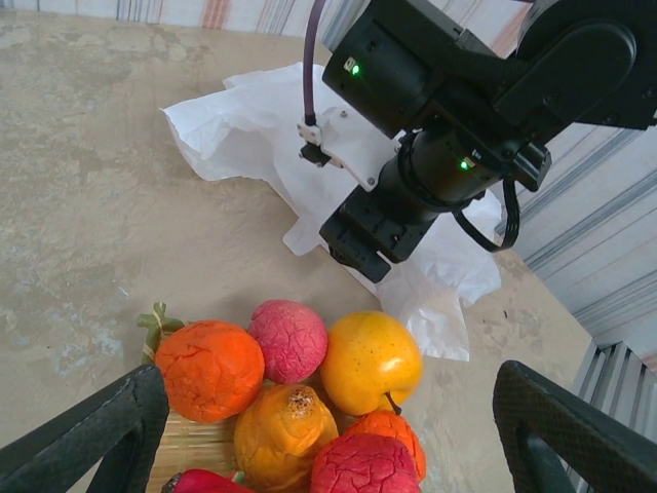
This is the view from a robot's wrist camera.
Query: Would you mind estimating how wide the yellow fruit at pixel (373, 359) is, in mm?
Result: 76
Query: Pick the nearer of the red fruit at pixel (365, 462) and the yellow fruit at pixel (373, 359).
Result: red fruit
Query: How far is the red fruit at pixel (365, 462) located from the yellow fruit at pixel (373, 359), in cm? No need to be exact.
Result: 8
